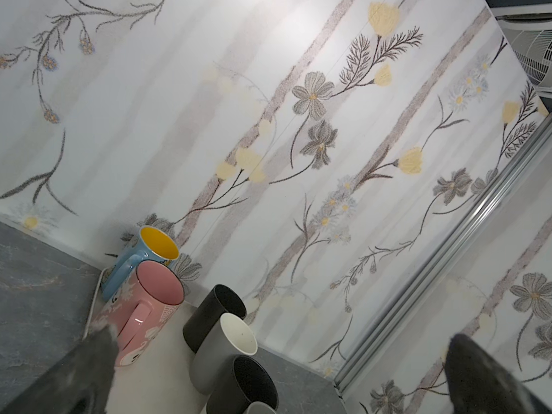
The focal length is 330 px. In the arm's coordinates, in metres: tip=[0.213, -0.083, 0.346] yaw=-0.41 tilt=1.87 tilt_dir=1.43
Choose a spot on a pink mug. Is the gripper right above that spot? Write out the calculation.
Pink mug: at (140, 308)
Going straight down, the gripper lands: below the picture
Offset right in the picture ≈ -0.030 m
Offset up in the picture ≈ 0.342 m
Picture right, in the arm's axes = (cos(yaw), sin(yaw)) = (cos(-0.41), sin(-0.41)) = (0.917, -0.399)
Picture up, in the arm's axes = (-sin(yaw), cos(yaw)) = (0.399, 0.917)
Move = offset right × picture right + offset up × picture up = -0.030 × (0.917, -0.399) + 0.342 × (0.399, 0.917) = (0.109, 0.326) m
Target = tip + move = (0.213, -0.083) + (0.109, 0.326) = (0.322, 0.243) m
Length of the move = √(0.109² + 0.326²) = 0.344 m
Lined up (within 0.02 m)? 0.344 ≥ 0.02, so no
